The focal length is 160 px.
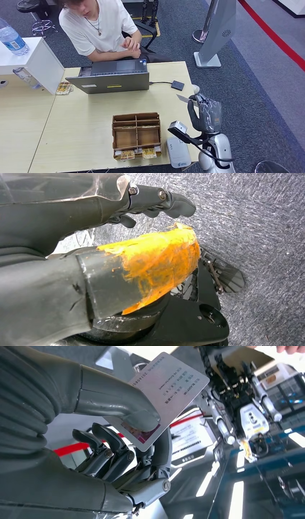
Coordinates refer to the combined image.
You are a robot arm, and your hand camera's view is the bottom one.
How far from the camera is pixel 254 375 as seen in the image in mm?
1854
